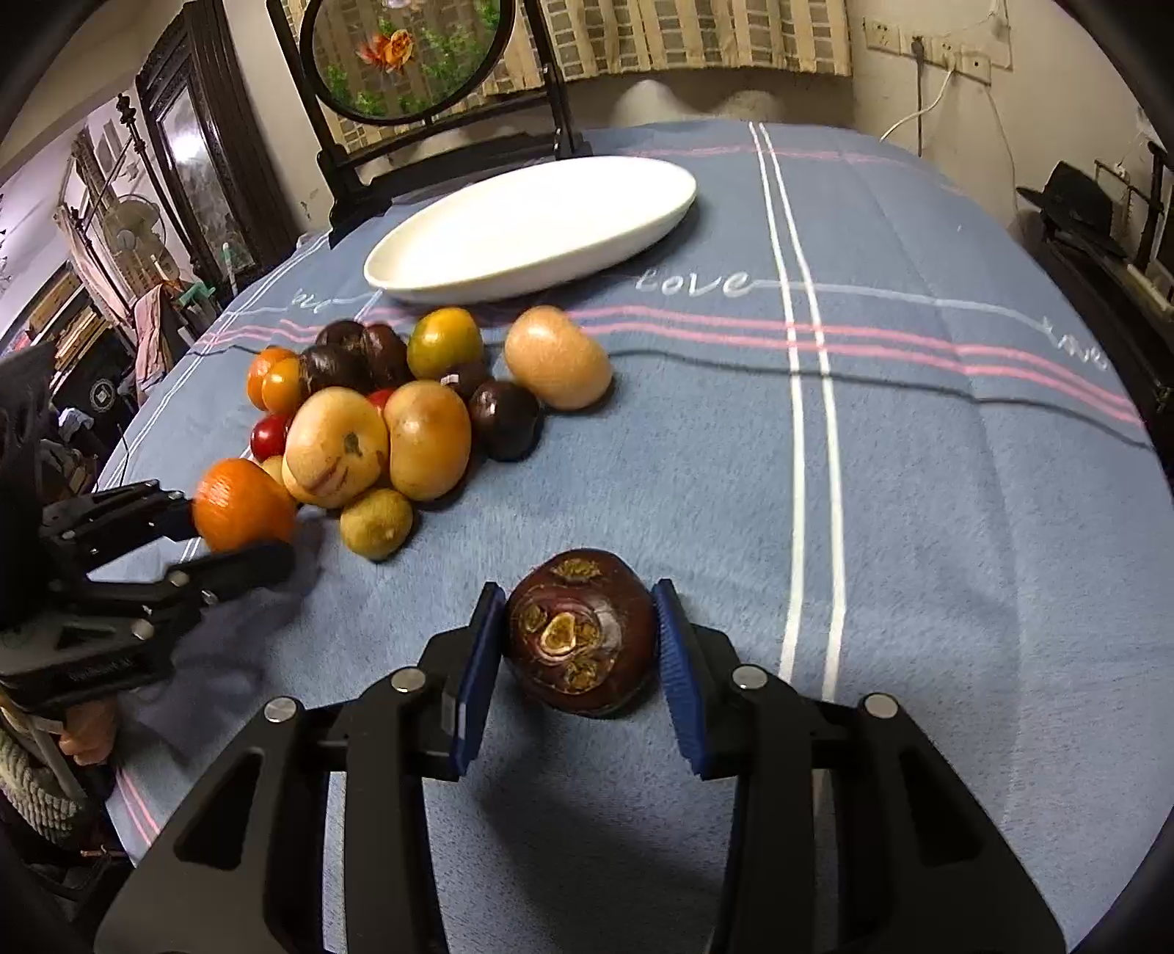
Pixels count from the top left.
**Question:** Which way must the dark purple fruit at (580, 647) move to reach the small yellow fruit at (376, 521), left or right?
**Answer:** left

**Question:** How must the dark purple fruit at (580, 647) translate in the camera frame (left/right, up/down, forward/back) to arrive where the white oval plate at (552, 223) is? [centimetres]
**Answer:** left 2.4 centimetres, up 24.3 centimetres, forward 22.0 centimetres

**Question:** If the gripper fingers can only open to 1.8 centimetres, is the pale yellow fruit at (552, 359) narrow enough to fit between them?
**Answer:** no

